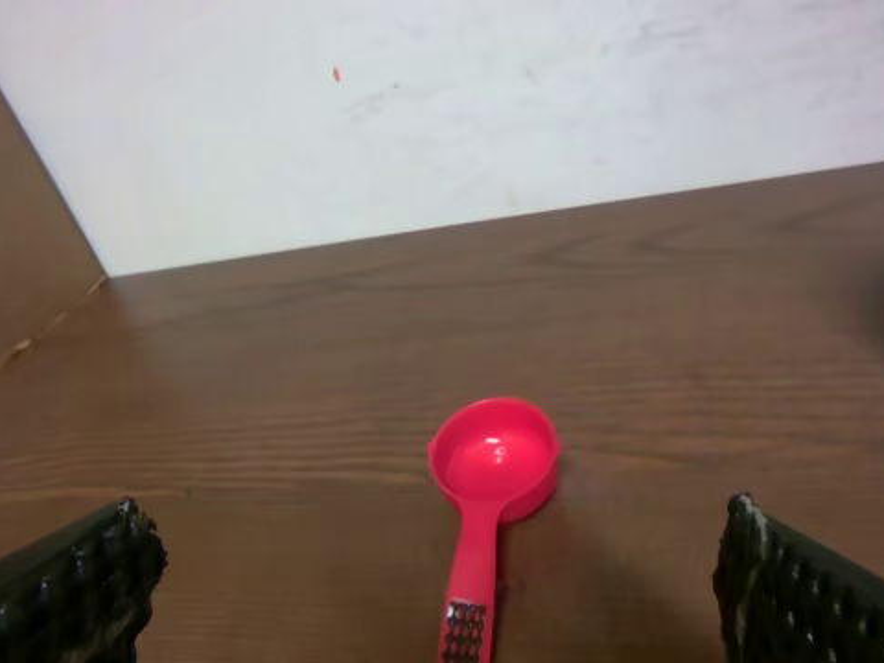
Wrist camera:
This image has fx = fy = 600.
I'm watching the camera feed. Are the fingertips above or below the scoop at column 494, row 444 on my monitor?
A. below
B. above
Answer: A
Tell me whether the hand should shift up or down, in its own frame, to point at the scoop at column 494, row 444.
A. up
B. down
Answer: B
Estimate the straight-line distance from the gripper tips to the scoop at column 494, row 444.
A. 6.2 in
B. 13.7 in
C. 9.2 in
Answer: C
